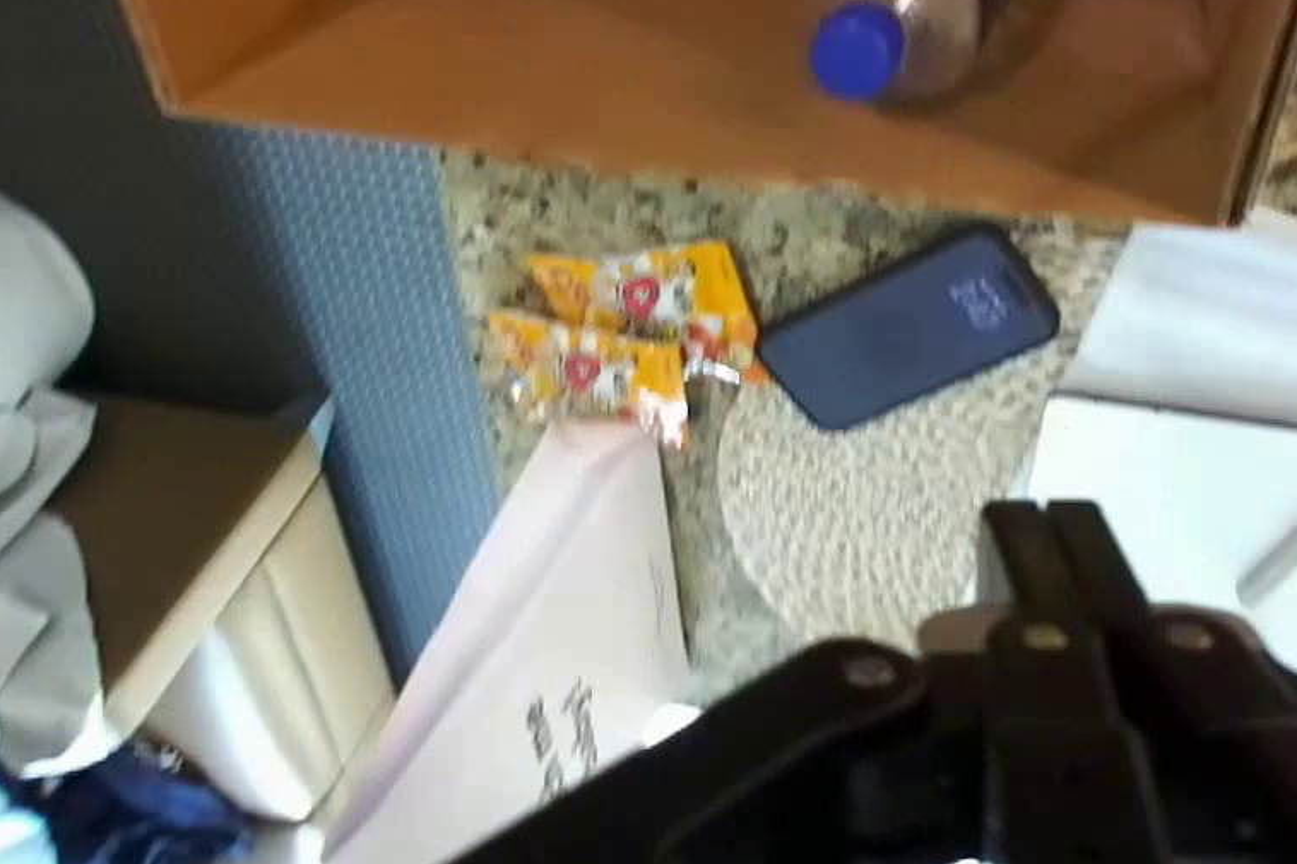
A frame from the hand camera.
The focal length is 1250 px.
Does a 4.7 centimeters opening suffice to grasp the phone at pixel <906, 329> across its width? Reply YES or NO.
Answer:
NO
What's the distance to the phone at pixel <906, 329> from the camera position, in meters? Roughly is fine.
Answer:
Approximately 0.63 meters.
